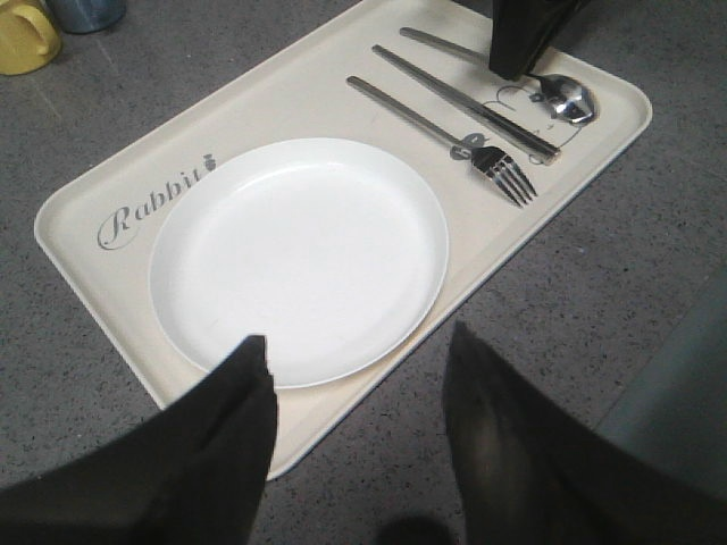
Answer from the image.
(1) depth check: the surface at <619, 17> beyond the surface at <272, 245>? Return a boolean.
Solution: true
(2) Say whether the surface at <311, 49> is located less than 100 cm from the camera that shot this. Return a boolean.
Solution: true
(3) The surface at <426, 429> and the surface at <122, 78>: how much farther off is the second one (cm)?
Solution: around 20.7 cm
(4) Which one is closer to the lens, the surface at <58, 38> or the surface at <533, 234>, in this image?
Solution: the surface at <533, 234>
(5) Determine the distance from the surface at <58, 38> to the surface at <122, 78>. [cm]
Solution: around 7.2 cm
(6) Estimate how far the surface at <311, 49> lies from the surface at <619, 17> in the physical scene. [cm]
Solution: around 26.0 cm
